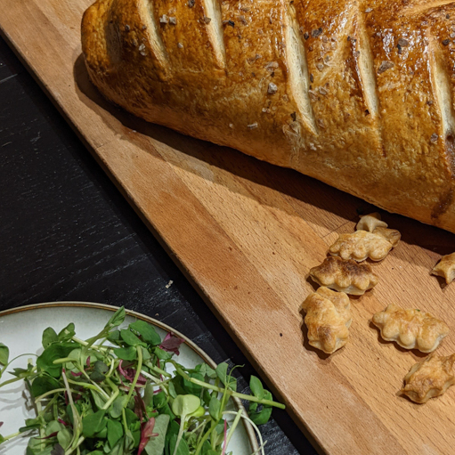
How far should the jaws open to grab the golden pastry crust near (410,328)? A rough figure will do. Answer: Approx. 3 cm.
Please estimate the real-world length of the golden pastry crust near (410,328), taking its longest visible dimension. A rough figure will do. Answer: Approx. 5 cm.
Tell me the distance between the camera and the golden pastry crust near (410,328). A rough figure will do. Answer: Approx. 60 cm.
